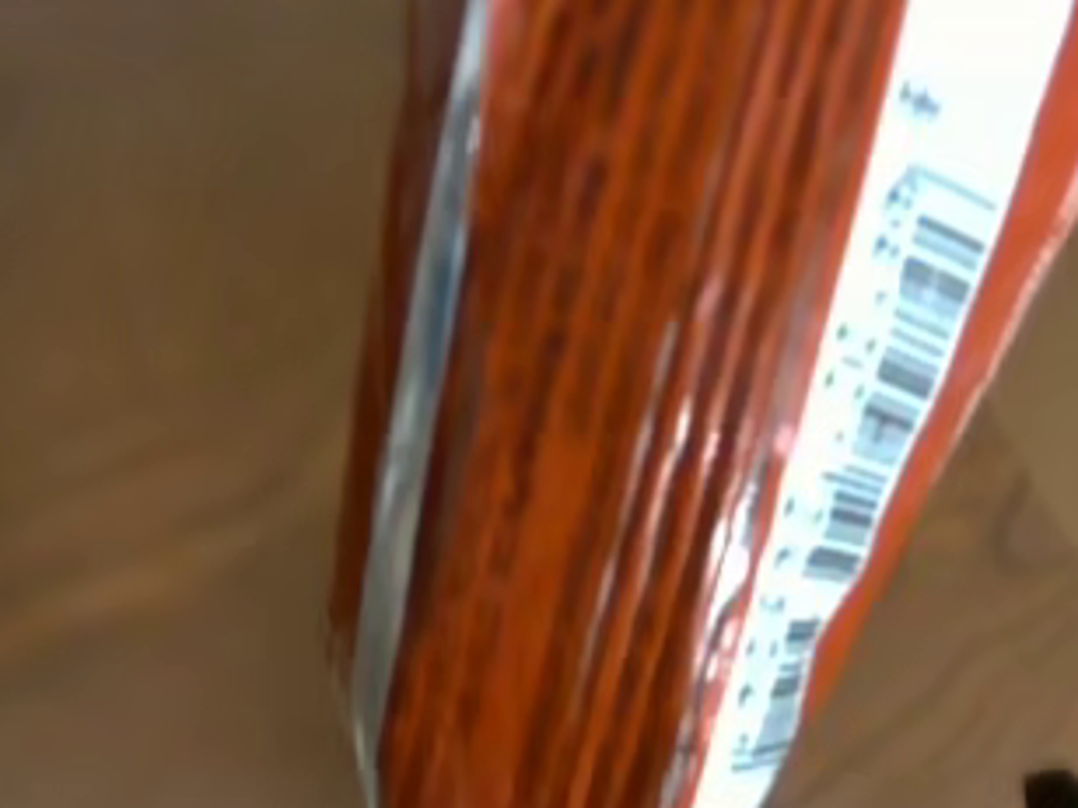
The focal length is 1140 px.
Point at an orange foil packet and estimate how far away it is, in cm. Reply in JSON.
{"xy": [771, 96], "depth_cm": 5.7}
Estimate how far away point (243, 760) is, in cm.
38.4
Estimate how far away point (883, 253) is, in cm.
6.0
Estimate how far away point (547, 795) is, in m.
0.06
